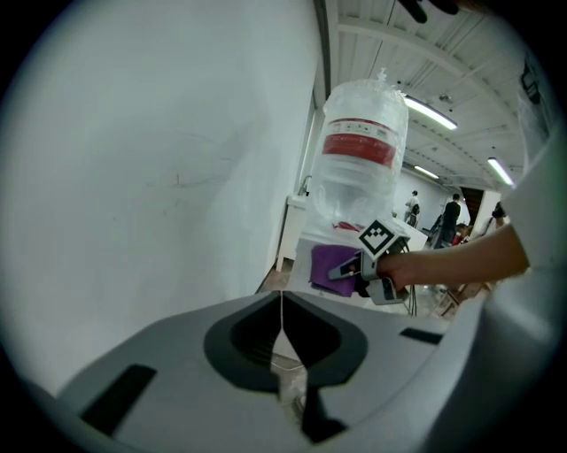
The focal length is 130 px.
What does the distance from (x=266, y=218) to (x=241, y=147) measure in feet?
1.527

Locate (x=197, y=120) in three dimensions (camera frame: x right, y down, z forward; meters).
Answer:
(-0.183, -0.225, 0.211)

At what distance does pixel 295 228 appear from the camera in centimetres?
120.9

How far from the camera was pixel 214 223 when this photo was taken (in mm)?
376

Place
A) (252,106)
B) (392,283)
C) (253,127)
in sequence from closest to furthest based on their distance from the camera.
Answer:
(392,283), (252,106), (253,127)

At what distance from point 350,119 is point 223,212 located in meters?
0.444

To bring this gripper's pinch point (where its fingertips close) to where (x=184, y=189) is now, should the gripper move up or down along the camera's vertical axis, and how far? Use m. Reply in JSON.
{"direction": "up", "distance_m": 0.133}

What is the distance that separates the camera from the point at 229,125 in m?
0.304

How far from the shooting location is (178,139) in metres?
0.192

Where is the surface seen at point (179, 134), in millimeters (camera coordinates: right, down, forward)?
(-201, -177, 190)

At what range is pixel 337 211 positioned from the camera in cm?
34.8

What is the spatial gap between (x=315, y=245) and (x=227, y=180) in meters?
0.321

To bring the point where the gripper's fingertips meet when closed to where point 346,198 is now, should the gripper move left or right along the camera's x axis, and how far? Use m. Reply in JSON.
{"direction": "right", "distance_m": 0.158}

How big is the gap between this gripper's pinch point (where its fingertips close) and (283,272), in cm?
132.3

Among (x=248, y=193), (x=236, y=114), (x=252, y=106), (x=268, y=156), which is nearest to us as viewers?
(x=236, y=114)

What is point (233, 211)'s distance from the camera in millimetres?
454

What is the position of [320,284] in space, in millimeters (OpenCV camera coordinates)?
(97, 153, 325)

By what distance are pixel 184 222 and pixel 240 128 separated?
1.044ft

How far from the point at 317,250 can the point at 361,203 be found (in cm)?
16.8

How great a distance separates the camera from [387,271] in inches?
7.70

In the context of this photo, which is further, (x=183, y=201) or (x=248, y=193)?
(x=248, y=193)

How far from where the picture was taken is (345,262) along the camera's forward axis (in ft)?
0.913

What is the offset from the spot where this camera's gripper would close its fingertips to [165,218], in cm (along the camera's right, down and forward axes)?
(-24.6, -6.8, 10.9)

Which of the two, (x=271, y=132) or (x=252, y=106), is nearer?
(x=252, y=106)

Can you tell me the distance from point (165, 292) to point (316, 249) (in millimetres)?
395

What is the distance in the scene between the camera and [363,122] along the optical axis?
243 mm

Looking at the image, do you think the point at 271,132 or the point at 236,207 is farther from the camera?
the point at 271,132
